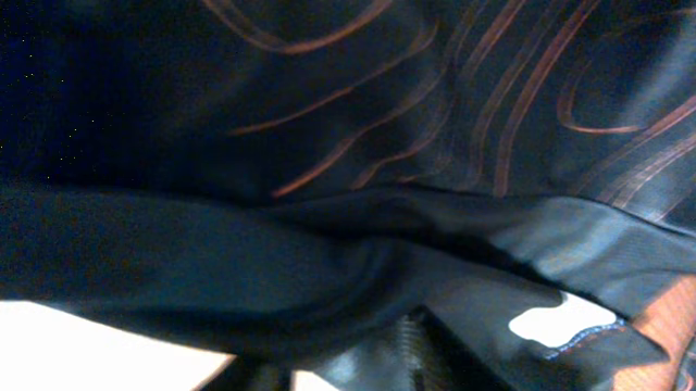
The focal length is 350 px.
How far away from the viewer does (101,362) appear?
86mm

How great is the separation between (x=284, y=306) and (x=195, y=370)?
0.103 feet

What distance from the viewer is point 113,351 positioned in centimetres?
8.5

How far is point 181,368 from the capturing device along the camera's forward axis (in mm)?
94

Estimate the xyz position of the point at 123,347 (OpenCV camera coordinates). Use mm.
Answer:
(-56, 37, 85)

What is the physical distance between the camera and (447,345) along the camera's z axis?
6.8 cm

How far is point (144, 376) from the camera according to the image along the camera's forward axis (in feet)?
0.301

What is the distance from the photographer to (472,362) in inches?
2.45

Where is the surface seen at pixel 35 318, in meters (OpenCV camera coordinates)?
(-0.068, 0.026, 0.075)

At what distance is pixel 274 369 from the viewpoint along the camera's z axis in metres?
0.074

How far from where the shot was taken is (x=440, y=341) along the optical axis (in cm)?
7.0

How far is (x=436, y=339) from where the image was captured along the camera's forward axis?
70 millimetres

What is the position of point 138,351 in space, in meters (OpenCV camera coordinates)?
(-0.053, 0.039, 0.087)
